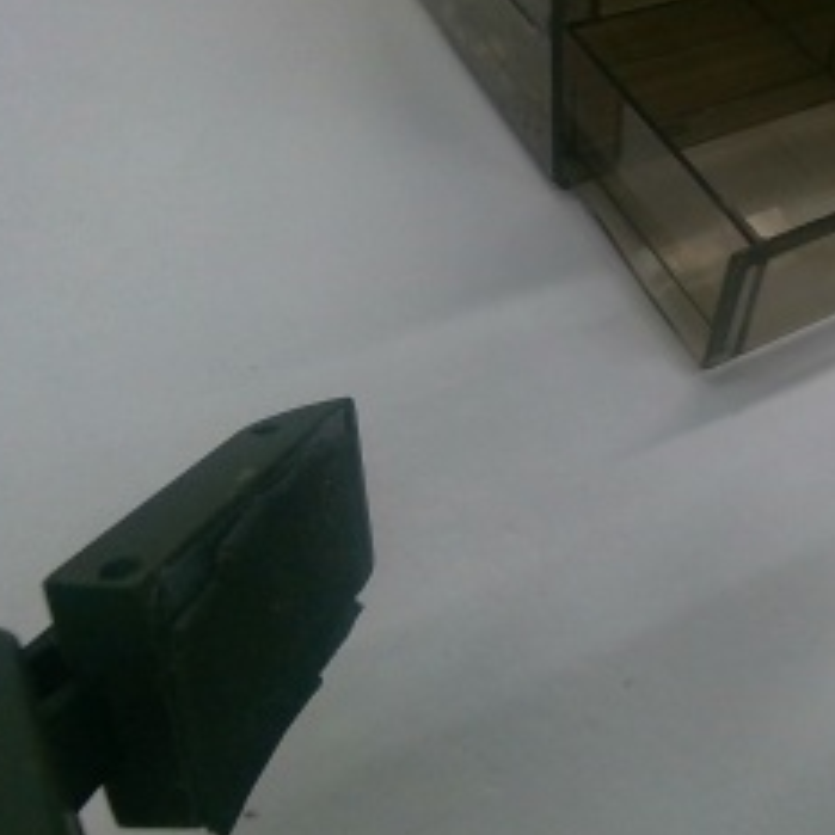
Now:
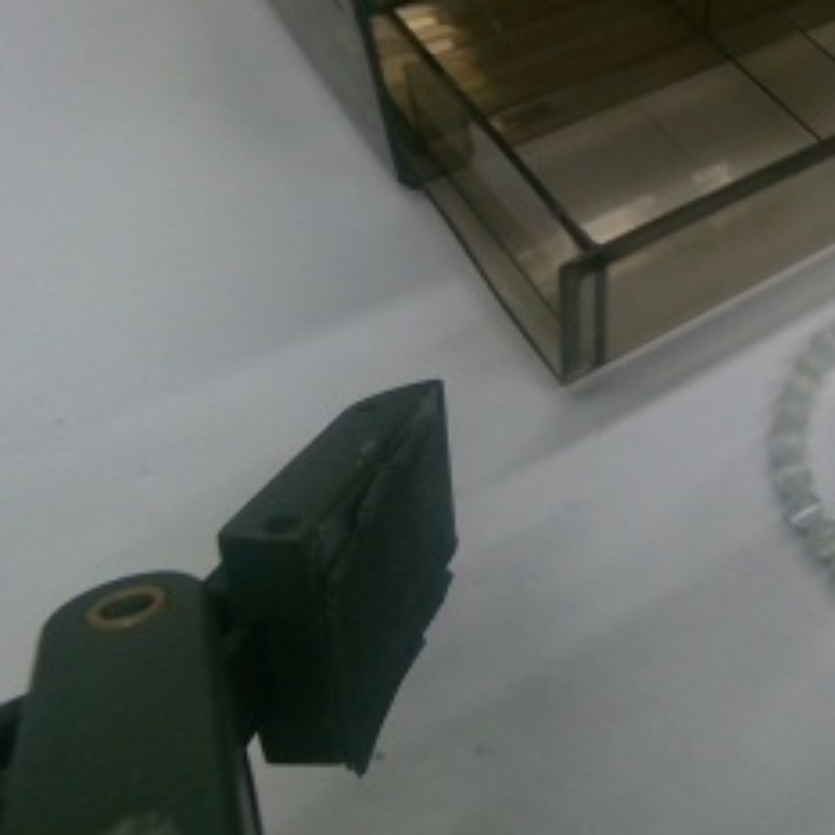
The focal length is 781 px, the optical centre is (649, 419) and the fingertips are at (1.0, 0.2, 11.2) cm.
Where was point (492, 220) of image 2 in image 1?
[637, 220]
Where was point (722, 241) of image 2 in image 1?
out of view
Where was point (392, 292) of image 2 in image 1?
[542, 279]
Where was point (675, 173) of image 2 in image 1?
[801, 191]
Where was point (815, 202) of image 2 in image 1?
out of view
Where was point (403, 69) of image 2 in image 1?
[575, 80]
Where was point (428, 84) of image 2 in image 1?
[595, 94]
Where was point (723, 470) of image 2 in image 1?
out of view
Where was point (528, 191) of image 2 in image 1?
[695, 189]
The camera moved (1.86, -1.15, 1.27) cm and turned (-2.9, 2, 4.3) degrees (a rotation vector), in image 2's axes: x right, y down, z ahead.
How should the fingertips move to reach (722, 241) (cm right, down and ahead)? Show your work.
In image 1: out of view, so can't triangulate
Depth ~ 12.5 cm
Right of the camera = (x - centre x) * depth / focal length = (722 - 649) * 12.5 / 781 = 1.2 cm
Down from the camera = (y - centre y) * depth / focal length = (241 - 419) * 12.5 / 781 = -2.8 cm
Offset = (right, down, depth) - fingertips = (1.2, -2.8, 12.5) - (1.0, 0.2, 11.2) = (0.2, -3.0, 1.3) cm
Between the fingers? no
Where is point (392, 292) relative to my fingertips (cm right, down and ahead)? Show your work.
In image 1: (542, 279)
Lens distortion: small
With the camera's turn undone = (542, 279) rotated by (2.9, -2, -4.3) degrees = (501, 247)
Shift in x = 501 - 392 = 109 px
Pixels from centre = 501 - 649 = -148 px
Depth = (focal length * move right - pixels from centre * move ahead) / shift = (781 * 1.86 - (-148) * 1.27) / 109 = (1452.66 - (-187.96)) / 109 = 1640.62 / 109 = 15.1 cm
Right of the camera = (x - centre x) * depth / focal length = (392 - 649) * 15.1 / 781 = -5.0 cm
Down from the camera = (y - centre y) * depth / focal length = (292 - 419) * 15.1 / 781 = -2.5 cm
Offset = (right, down, depth) - fingertips = (-5.0, -2.5, 15.1) - (1.0, 0.2, 11.2) = (-6.0, -2.7, 3.9) cm
Between the fingers? no
